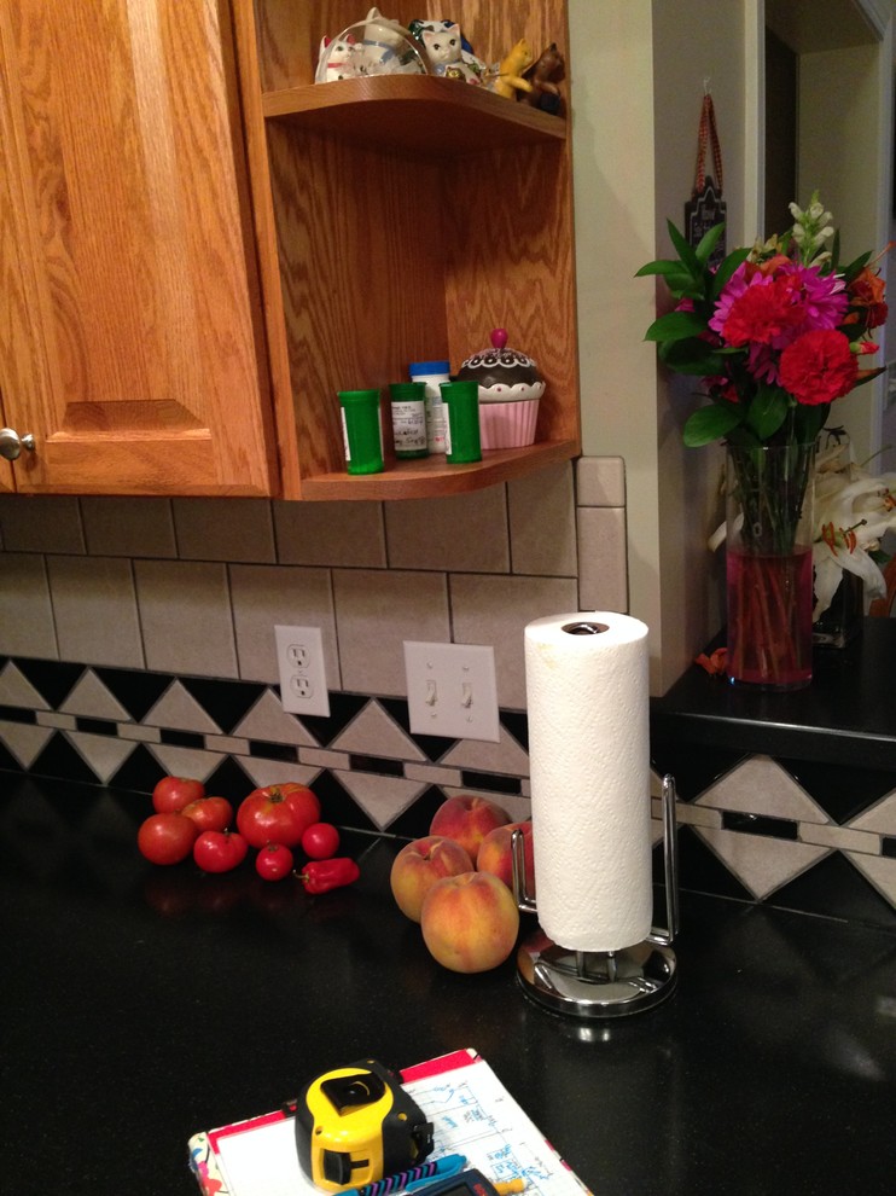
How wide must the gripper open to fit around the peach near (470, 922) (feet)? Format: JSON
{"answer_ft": 0.3}
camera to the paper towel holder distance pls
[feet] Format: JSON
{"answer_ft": 4.6}
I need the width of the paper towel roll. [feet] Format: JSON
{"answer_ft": 0.3}
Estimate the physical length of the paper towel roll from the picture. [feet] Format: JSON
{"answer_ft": 0.9}
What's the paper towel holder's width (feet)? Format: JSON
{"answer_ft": 0.6}
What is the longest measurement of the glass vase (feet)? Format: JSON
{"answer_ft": 0.7}
